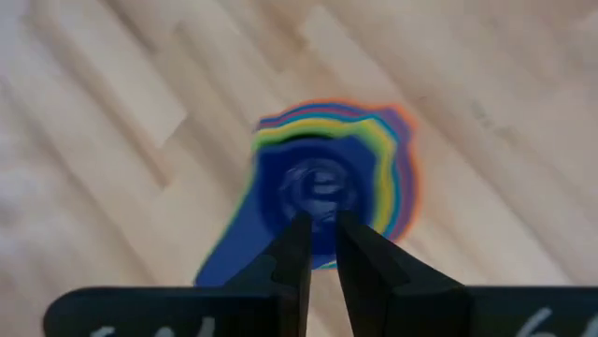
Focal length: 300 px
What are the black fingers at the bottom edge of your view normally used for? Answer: They are used for gripping and picking up objects.
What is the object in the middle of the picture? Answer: A stack of colourful nested measuring cups
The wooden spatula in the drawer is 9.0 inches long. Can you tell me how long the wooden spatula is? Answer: The wooden spatula is 9.0 inches long.
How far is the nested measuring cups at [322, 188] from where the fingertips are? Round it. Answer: 3 cm
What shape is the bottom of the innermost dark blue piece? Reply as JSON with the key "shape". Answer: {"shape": "round"}
